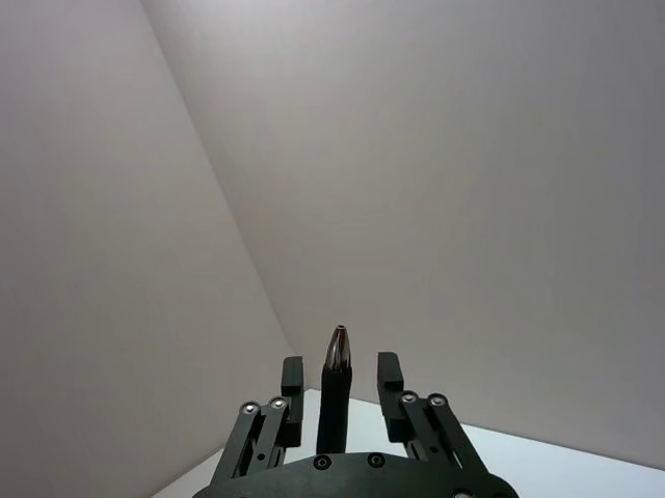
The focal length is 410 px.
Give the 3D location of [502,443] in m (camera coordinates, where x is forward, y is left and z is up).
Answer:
(0.524, -0.223, -0.251)

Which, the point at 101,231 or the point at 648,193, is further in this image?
the point at 101,231

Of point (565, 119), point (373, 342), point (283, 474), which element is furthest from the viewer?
point (373, 342)

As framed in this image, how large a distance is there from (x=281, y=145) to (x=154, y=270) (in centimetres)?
36.3

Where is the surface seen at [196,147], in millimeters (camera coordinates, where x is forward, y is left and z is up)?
(891, 289, 222)

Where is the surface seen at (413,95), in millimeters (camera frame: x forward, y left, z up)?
(454, -93, 171)

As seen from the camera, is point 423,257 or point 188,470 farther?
point 188,470

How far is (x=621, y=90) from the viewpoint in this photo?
1.012 ft

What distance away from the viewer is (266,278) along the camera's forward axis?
933 mm

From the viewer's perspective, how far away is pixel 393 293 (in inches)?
23.90

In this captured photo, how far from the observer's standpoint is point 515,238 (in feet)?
1.39

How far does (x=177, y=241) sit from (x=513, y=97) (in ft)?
2.25

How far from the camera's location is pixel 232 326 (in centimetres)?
89.2

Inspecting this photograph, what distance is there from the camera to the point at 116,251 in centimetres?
76.6

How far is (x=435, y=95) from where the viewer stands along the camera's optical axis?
17.01 inches

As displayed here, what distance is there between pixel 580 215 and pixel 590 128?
0.08 m

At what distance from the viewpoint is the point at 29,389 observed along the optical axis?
65.2 cm

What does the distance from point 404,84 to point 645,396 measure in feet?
1.29

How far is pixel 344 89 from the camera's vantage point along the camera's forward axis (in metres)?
0.53

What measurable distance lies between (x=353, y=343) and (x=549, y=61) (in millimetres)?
539

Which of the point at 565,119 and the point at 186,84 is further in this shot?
the point at 186,84

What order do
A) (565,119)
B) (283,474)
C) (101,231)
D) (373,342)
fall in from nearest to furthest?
(283,474) < (565,119) < (373,342) < (101,231)

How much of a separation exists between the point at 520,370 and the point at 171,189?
0.71 meters
